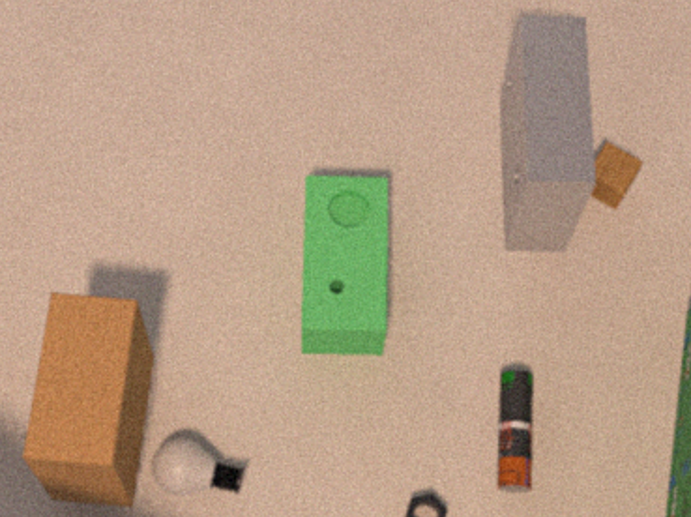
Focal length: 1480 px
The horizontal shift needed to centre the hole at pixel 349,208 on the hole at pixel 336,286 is 3.6 centimetres.
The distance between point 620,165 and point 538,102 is 7.1 centimetres.
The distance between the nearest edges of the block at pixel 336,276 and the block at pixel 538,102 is 5.4 centimetres.
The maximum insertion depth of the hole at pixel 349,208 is 0.5 centimetres.
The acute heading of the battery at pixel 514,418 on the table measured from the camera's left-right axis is 86 degrees.
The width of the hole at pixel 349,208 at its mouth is 1.8 centimetres.
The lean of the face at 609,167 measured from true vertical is 90 degrees.
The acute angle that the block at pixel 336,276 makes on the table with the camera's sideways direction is 89 degrees.
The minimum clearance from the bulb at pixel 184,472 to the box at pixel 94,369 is 0.7 centimetres.
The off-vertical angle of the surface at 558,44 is 90 degrees.
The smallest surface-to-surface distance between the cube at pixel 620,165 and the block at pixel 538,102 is 0.8 centimetres.
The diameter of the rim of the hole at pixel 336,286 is 0.6 centimetres.
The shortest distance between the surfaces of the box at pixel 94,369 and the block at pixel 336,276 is 6.3 centimetres.
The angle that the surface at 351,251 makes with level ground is 0 degrees.
